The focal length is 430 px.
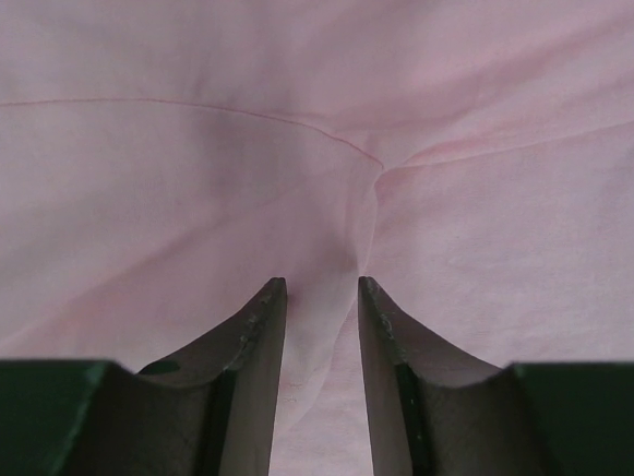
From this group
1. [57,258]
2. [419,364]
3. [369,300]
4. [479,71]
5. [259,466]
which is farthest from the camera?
[57,258]

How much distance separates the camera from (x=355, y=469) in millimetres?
200

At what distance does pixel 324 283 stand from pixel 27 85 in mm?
142

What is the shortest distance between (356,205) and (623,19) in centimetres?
12.2

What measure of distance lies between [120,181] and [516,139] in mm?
161

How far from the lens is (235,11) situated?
0.16m

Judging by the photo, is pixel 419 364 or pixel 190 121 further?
pixel 190 121

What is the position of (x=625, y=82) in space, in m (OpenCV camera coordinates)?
(0.119, -0.060, 0.160)

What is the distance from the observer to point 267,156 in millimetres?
171

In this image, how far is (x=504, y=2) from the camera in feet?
0.51

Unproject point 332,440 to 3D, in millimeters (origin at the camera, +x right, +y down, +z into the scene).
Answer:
(7, 93, 198)

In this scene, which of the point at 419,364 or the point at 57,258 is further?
the point at 57,258

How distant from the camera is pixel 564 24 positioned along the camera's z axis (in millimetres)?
157

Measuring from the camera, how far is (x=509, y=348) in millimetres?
186

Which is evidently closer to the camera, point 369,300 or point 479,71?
point 369,300

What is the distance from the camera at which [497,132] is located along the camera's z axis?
16.6 centimetres

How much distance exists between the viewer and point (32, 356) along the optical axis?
0.20 metres

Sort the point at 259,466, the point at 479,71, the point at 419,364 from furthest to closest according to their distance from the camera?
the point at 479,71, the point at 259,466, the point at 419,364

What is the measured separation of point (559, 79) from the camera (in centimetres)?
16.1

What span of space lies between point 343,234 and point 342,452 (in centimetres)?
10.4

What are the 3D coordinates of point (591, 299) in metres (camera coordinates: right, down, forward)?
(0.118, 0.026, 0.180)

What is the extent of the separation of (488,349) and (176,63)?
0.577 ft

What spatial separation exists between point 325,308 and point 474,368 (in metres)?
0.11
